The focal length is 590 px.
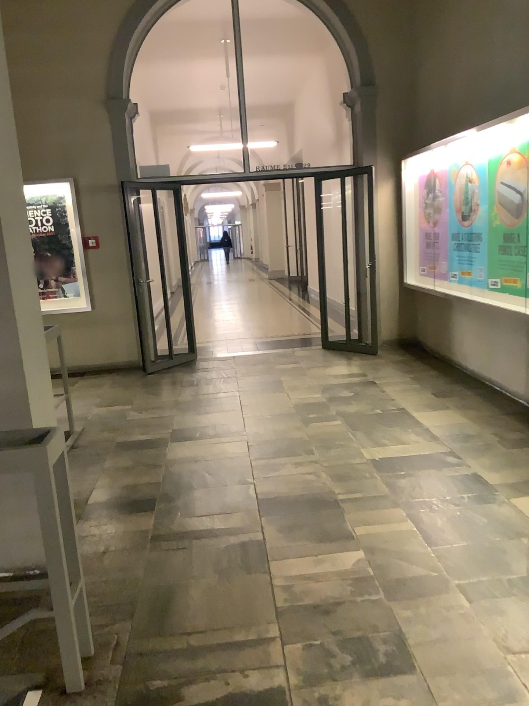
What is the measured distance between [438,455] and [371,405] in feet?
3.75

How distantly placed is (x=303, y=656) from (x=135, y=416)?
3.14 metres

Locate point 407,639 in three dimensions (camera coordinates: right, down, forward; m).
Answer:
(0.53, 1.07, 2.15)

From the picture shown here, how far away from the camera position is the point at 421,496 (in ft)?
10.7

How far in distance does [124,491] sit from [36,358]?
1.25m

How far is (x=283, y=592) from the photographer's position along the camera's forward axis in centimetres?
248

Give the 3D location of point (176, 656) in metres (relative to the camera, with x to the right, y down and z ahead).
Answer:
(-0.32, 1.14, 2.15)

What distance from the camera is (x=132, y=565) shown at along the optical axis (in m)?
2.76

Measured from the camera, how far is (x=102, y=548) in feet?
9.59

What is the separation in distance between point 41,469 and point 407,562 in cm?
163

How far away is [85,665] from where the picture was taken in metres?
2.13

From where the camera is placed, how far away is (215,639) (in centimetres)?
223

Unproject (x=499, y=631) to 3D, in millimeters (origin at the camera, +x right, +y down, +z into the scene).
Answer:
(863, 1048, 2158)

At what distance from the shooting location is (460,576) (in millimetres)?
2502

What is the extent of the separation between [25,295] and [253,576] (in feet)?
5.31

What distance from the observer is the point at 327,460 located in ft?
12.6

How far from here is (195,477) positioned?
371cm

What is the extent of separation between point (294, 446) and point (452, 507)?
1275mm
